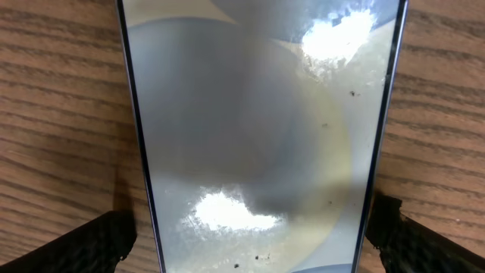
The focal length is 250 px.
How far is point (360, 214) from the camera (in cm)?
8.9
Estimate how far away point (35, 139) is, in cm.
8.5
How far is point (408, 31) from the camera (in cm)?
7.3
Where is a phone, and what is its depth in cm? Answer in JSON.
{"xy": [261, 75], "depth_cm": 7.2}
